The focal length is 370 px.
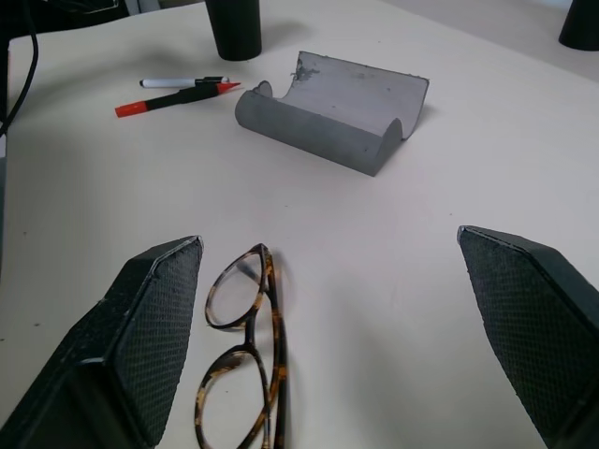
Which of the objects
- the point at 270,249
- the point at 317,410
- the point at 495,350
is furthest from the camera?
the point at 270,249

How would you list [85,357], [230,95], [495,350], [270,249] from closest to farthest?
[85,357]
[495,350]
[270,249]
[230,95]

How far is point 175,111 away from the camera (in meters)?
0.40

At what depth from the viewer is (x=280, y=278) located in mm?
232

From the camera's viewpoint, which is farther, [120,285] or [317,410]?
[317,410]

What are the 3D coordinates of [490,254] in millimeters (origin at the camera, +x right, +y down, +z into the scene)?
(47, 8, 86)

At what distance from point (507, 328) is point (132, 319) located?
2.97 inches

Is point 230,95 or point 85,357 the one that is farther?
point 230,95

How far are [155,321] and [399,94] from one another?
1.124ft

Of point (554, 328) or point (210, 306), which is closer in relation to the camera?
point (554, 328)

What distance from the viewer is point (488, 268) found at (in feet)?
0.29

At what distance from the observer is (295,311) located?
21.5 centimetres

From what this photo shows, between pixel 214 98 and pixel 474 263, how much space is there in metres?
0.38

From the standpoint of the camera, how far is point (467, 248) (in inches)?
3.87

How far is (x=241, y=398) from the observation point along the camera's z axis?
183mm

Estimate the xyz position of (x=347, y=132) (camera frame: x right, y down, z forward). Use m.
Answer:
(0.045, -0.073, 0.300)

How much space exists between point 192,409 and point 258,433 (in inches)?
1.46

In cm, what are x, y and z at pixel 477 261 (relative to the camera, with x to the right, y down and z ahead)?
(4.7, 1.0, 9.3)

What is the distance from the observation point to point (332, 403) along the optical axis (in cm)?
17.6

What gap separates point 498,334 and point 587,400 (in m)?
0.03

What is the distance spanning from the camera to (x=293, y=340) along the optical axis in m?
0.20

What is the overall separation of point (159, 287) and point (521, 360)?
74 millimetres

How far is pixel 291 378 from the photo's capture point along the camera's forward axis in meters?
0.19
